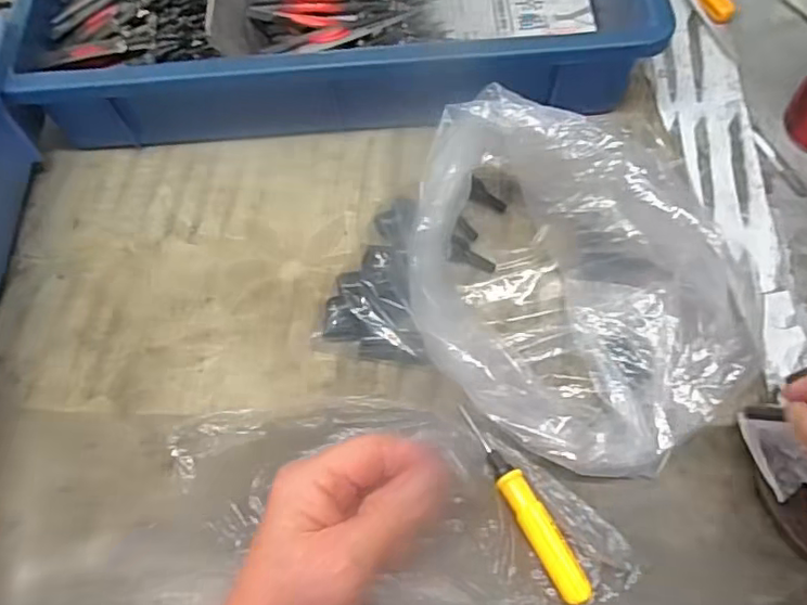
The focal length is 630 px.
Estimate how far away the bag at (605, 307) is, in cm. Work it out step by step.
Edge pixels: (583, 116), (583, 477)
Real span ≈ 19.6 cm
Span in pixels = 477 - 116 = 361 px
Distance from the camera = focal length · real span / span in pixels = 630 · 19.6 / 361 = 34.2 cm
